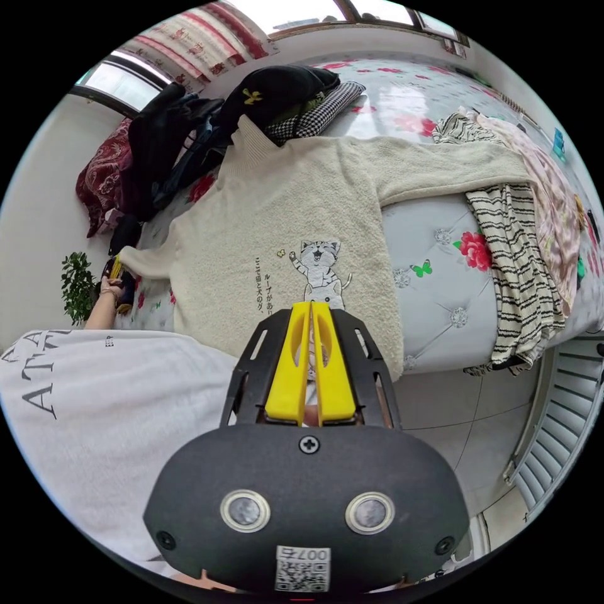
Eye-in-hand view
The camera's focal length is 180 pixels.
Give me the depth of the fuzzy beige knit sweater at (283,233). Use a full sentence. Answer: The depth of the fuzzy beige knit sweater at (283,233) is 44.7 cm.
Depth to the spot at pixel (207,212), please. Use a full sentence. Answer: The spot at pixel (207,212) appears at a camera distance of 60.9 cm.
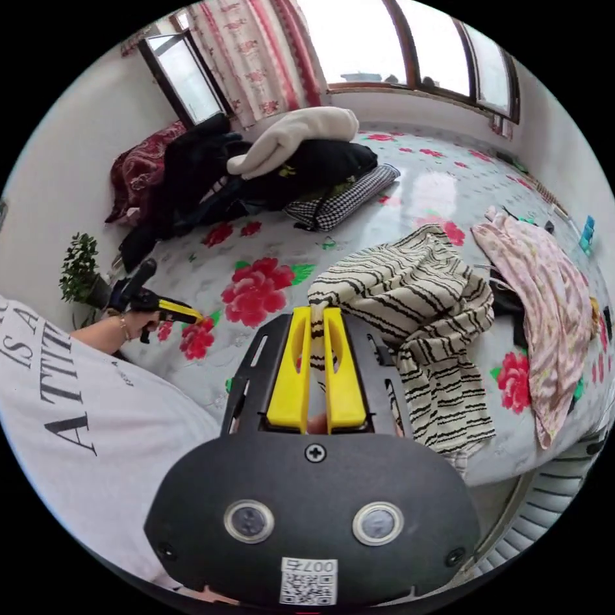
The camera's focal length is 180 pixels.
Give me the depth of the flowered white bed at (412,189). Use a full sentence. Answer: The depth of the flowered white bed at (412,189) is 69.0 cm.
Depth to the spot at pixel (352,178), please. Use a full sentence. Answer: The spot at pixel (352,178) appears at a camera distance of 59.0 cm.
